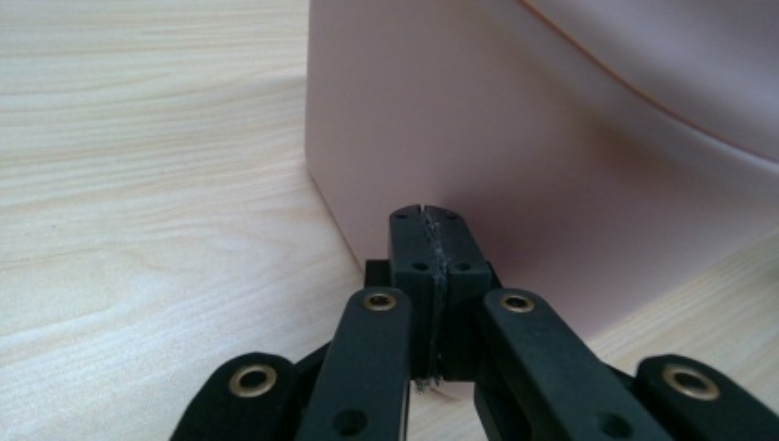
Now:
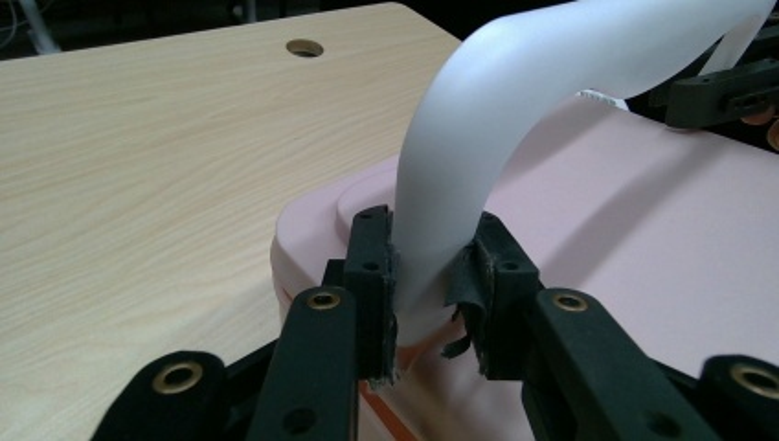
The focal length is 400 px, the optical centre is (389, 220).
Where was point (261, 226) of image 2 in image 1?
hidden
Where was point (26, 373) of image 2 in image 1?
[146, 242]
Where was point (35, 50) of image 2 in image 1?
out of view
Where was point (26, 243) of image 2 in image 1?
[169, 96]
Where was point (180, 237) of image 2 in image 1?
hidden
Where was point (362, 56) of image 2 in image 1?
out of view
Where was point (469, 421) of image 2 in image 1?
out of view
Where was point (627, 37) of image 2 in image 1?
out of view
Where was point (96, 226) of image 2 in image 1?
[247, 97]
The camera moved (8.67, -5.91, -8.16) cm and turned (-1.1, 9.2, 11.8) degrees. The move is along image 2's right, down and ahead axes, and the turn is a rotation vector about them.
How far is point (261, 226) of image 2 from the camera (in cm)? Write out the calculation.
Match in image 1: hidden, so can't triangulate
Depth by eye ~ 32.5 cm
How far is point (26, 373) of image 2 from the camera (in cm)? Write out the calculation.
Match in image 1: (146, 242)
Lens distortion: small
With the camera's turn undone = (146, 242) rotated by (1.1, -9.2, -11.8) degrees = (59, 299)
Shift in y = 299 - 373 = -74 px
Pixels from centre = 299 - 220 = 79 px
Depth = (focal length * move down - pixels from centre * move ahead) / shift = (400 * (-5.91) - 79 * (-8.16)) / (-74) = (-2364 - (-644.64)) / (-74) = -1719.36 / (-74) = 23.2 cm
